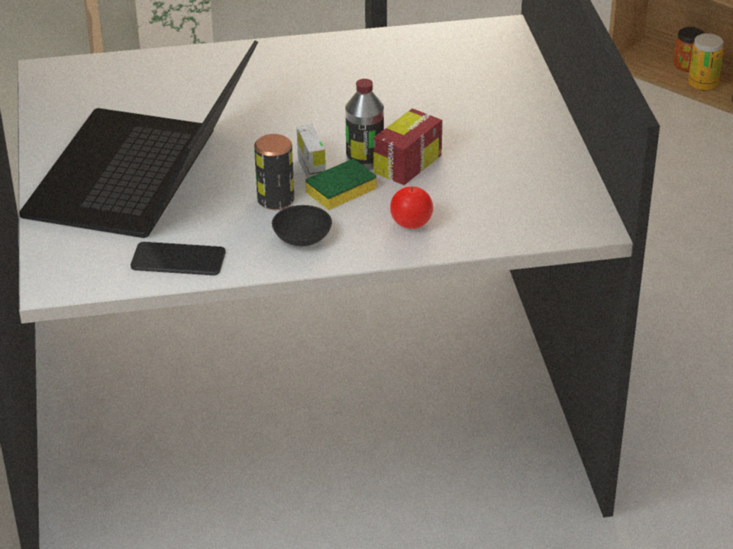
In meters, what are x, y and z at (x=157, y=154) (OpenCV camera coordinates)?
(-0.382, -0.220, 3.080)

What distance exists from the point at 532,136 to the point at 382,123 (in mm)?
307

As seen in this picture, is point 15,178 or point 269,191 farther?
point 15,178

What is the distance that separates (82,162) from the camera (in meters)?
3.061

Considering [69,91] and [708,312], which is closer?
[69,91]

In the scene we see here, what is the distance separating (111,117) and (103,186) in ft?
0.740

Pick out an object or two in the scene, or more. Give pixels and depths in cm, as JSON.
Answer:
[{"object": "can", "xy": [274, 171], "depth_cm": 290.7}, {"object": "sponge", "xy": [340, 184], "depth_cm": 297.1}]

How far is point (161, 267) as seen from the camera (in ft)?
9.262

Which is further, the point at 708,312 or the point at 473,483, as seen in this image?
the point at 708,312

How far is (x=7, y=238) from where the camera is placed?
10.719 ft

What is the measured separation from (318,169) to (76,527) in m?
0.872

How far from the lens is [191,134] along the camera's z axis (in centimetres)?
313.1

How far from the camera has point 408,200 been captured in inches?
113.07

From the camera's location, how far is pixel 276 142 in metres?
2.912

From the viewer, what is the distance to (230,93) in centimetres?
305.3

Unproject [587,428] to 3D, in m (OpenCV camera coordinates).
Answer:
(0.437, 0.306, 3.330)

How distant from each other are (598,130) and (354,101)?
1.442 feet

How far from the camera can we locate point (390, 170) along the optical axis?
3.018m
